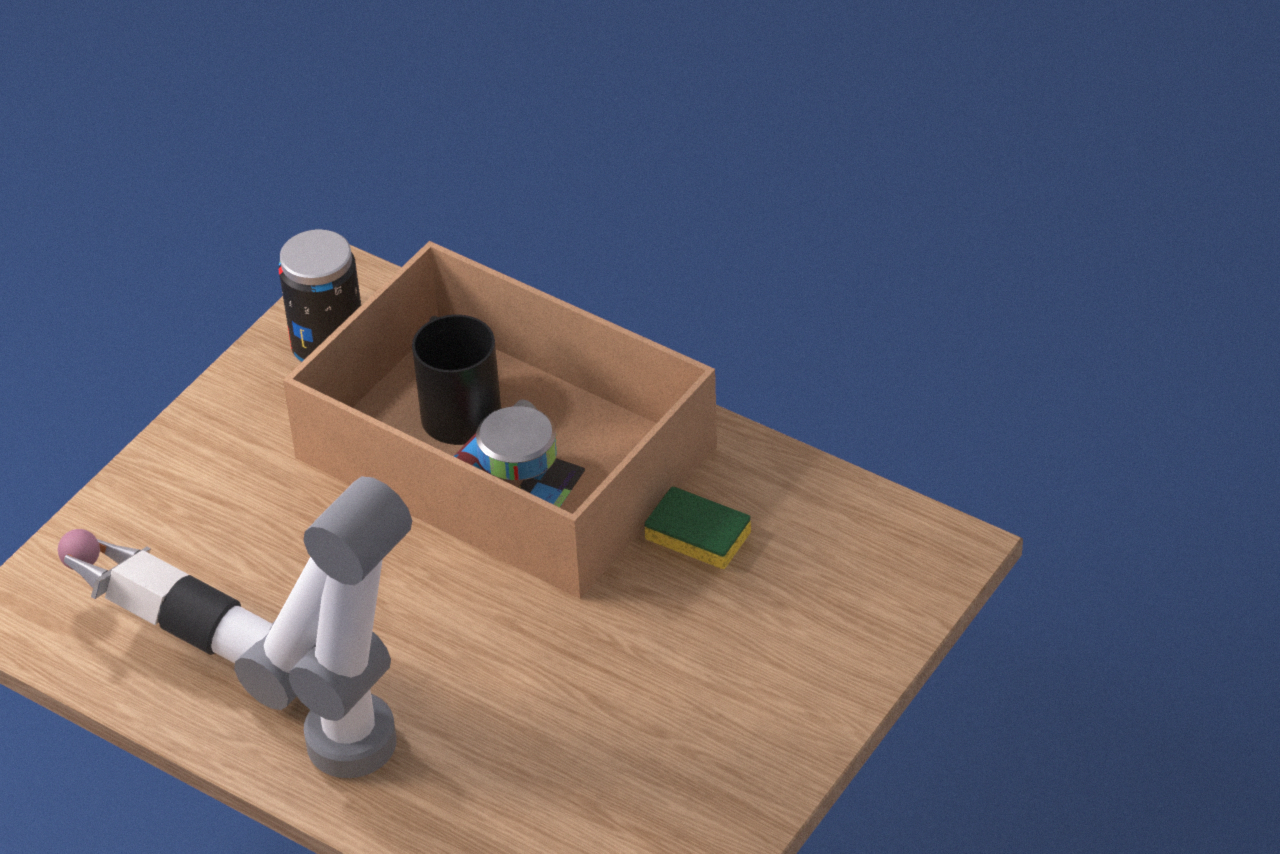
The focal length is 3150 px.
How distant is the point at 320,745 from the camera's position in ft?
10.21

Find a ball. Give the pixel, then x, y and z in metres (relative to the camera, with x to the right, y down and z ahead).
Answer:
(79, 546), at (-0.573, 0.122, 3.216)

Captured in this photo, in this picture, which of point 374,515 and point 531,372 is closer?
point 374,515

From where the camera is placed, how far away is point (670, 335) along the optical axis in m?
4.66

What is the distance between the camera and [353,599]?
2930 mm

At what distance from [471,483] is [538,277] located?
152.4 cm

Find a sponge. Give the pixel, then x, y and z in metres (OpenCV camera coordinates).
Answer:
(697, 527), at (0.060, 0.106, 3.311)

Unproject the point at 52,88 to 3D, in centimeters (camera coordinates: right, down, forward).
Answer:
(-95.5, -55.0, 511.7)

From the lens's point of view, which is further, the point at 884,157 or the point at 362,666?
the point at 884,157

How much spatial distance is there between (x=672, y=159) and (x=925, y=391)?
640 millimetres

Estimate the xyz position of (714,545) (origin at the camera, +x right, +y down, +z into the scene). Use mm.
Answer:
(78, 124, 3293)

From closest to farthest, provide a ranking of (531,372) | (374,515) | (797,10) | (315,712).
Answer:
(374,515) < (315,712) < (531,372) < (797,10)

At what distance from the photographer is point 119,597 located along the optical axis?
319.6cm

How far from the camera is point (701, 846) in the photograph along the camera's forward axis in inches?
120.21

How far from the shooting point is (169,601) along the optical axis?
10.415 ft

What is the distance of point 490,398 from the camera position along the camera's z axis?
11.209ft

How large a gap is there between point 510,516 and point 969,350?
1.51 meters

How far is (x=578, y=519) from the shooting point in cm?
320.3

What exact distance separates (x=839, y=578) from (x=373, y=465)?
0.51 meters
